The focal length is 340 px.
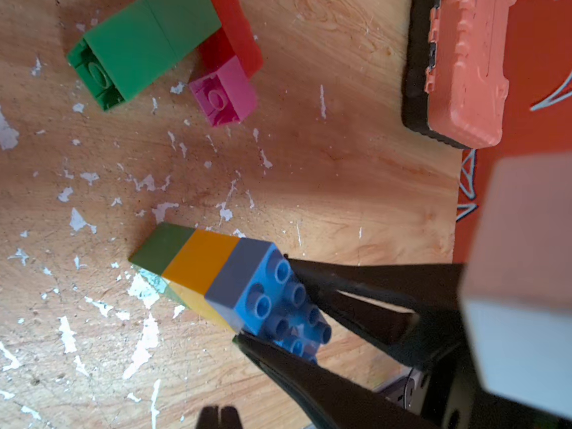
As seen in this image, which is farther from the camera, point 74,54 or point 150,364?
point 150,364

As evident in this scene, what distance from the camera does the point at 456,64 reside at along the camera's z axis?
405 millimetres

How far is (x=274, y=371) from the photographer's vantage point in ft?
0.425

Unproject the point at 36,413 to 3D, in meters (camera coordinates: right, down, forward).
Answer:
(-0.129, 0.097, 0.149)

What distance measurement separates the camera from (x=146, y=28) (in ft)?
0.519

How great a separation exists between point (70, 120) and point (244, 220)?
135 millimetres

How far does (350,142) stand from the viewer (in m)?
0.360

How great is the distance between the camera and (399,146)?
0.438m

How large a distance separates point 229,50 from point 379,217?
267 mm

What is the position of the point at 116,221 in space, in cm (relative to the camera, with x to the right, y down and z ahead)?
(-9.7, 0.3, 17.9)

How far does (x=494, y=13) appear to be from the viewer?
47.2 cm

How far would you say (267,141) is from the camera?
272 millimetres

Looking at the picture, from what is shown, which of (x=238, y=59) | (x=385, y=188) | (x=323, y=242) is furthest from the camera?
(x=385, y=188)

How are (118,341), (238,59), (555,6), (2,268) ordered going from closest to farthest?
1. (2,268)
2. (118,341)
3. (238,59)
4. (555,6)

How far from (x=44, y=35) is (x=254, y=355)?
172mm

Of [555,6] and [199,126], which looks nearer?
[199,126]

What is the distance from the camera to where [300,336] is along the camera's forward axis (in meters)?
0.153

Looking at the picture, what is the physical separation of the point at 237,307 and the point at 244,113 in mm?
126

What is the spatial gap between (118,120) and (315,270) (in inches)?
5.21

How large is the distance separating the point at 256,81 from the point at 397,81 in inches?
8.85

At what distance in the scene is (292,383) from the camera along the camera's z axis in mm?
125

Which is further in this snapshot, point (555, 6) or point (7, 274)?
point (555, 6)

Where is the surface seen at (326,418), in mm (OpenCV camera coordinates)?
(13, 64, 115)
